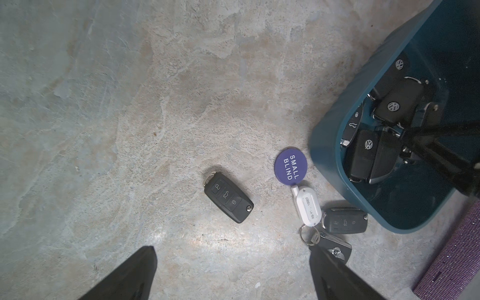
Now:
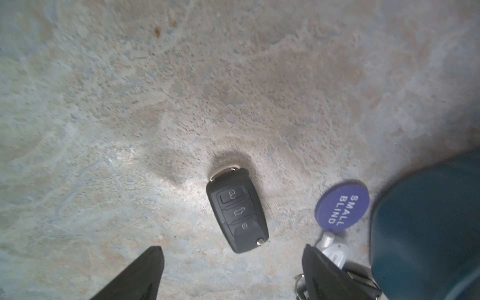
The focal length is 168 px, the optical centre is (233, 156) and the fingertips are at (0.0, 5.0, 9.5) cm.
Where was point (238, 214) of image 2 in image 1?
[226, 196]
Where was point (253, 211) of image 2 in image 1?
[234, 191]
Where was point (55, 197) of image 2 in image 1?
[132, 237]
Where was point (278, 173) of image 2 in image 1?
[240, 165]
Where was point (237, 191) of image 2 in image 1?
[219, 184]
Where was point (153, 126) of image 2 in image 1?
[167, 174]
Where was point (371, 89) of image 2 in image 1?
[259, 103]
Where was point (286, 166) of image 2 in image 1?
[242, 160]
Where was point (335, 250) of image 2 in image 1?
[303, 194]
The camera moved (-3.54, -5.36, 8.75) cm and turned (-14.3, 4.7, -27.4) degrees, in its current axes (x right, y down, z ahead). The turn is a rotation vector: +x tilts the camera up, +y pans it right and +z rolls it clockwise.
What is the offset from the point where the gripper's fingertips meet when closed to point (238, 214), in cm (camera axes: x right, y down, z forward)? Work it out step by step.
Same point in image 1: (226, 196)
Lens distortion: small
Without the rotation = (226, 196) rotated by (14.3, -4.7, 27.4) degrees = (205, 144)
Shift in y = 144 − 214 = -70 px
Pixels from centre = 144 − 156 = -12 px
Depth = (focal length × move down − pixels from centre × move ahead) ÷ shift = (168 × (-5.36) − (-12) × 8.75) ÷ (-70) = (-900.48 − (-105)) ÷ (-70) = -795.48 ÷ (-70) = 11.4 cm
Right of the camera ≈ 0.3 cm
Down from the camera ≈ 3.6 cm
Offset = (right, down, depth) − fingertips = (0.3, 3.6, 11.4) − (0.0, 5.0, 9.5) = (0.3, -1.4, 1.9) cm
If I closed now, would that point be between the fingertips? no
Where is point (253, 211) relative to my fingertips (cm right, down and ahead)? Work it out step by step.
Same point in image 1: (234, 191)
Lens distortion: small
Without the rotation = (234, 191) rotated by (14.3, -4.7, 27.4) degrees = (215, 144)
Shift in y = 144 − 211 = -67 px
Pixels from centre = 144 − 156 = -12 px
Depth = (focal length × move down − pixels from centre × move ahead) ÷ shift = (168 × (-5.36) − (-12) × 8.75) ÷ (-67) = (-900.48 − (-105)) ÷ (-67) = -795.48 ÷ (-67) = 11.9 cm
Right of the camera ≈ 1.4 cm
Down from the camera ≈ 3.6 cm
Offset = (right, down, depth) − fingertips = (1.4, 3.6, 11.9) − (0.0, 5.0, 9.5) = (1.4, -1.4, 2.4) cm
If I closed now, would that point be between the fingertips? no
